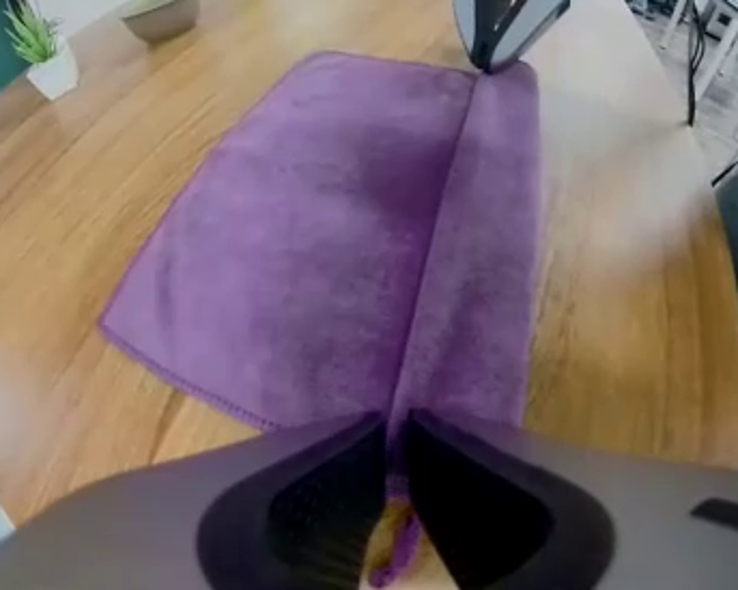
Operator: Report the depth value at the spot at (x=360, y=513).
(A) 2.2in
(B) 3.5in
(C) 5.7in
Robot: B
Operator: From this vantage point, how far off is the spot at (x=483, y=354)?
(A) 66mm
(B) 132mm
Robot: B
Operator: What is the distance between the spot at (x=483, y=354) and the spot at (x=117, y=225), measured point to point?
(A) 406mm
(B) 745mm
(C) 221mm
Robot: C
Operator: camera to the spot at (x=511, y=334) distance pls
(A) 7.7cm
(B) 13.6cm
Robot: B
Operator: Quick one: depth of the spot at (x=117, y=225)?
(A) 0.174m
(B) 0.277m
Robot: A
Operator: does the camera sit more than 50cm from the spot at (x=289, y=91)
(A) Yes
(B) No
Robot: B
